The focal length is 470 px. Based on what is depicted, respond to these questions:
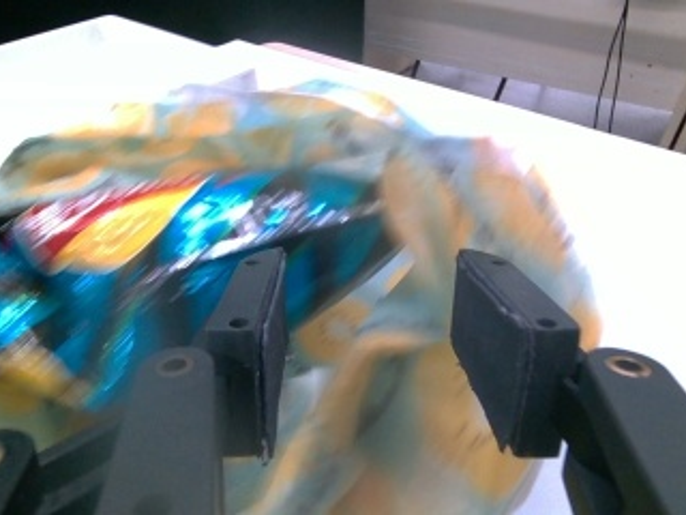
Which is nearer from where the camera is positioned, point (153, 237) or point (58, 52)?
point (153, 237)

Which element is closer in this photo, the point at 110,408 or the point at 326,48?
the point at 110,408

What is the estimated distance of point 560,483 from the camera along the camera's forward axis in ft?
0.683

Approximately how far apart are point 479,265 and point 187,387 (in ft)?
0.203

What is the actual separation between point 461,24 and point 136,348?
5.205 feet

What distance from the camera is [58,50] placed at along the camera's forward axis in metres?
0.517

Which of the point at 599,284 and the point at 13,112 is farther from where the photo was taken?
the point at 13,112

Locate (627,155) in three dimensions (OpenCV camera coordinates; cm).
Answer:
(23.2, -8.3, 38.6)

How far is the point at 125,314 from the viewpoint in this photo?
0.435 ft

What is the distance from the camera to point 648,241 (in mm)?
311

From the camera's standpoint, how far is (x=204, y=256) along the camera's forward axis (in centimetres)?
14.0

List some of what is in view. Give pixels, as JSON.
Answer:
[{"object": "cloth bag", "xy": [487, 202]}]

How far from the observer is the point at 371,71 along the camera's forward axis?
54.9cm

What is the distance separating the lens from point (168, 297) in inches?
5.31

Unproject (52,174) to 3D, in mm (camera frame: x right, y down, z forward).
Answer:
(-97, -28, 152)

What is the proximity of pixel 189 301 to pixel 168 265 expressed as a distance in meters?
0.013

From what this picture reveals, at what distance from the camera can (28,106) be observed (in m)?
0.518

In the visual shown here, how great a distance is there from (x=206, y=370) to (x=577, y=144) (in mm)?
420
